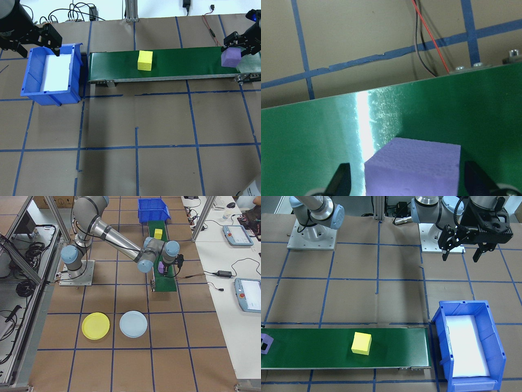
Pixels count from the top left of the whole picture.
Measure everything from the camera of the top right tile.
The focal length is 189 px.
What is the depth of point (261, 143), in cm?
24.4
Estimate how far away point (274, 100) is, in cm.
32.0
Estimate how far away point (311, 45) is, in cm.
28.3
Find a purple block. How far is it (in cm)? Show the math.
Position in the image: (411, 167)
Opposite edges: (364, 166), (459, 166)
Apparent size = 459 − 364 = 95 px
Actual size ≈ 6.5 cm
Distance = focal length × actual size ÷ apparent size = 189 × 6.5 ÷ 95 = 12.9 cm
